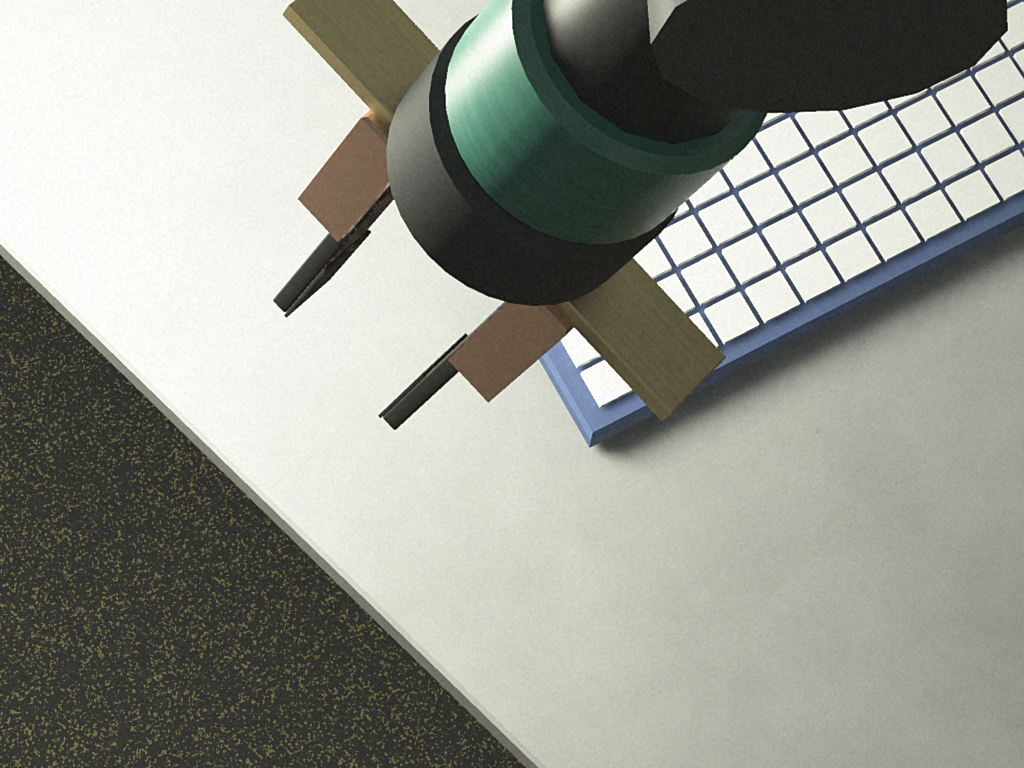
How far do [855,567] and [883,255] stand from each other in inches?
5.04

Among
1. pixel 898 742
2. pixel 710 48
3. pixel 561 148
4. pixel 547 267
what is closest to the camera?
pixel 710 48

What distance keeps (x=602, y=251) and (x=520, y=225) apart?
0.021m

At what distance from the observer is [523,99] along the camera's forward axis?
520 mm

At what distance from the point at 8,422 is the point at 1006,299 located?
1101 mm

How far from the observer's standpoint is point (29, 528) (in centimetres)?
190.6

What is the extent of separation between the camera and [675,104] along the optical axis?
0.505m

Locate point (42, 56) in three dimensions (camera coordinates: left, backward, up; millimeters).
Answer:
(199, -1044, 139)

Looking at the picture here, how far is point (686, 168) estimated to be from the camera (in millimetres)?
523

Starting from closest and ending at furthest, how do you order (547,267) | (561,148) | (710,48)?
(710,48) < (561,148) < (547,267)

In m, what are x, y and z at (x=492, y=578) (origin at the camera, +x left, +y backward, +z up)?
(0.008, -0.972, -0.077)

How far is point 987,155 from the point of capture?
3.323 feet

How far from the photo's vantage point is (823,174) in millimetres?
1009

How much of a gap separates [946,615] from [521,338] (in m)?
0.412

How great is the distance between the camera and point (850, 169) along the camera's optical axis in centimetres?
101.0

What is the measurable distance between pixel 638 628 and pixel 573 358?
0.362 ft

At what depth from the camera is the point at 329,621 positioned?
6.185 ft

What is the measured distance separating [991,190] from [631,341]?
1.483ft

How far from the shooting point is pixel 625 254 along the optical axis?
22.20 inches

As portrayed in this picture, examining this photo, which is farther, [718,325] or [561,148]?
[718,325]

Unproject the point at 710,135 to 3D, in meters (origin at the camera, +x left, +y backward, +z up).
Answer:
(-0.042, -0.525, 0.053)

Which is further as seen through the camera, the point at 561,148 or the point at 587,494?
the point at 587,494
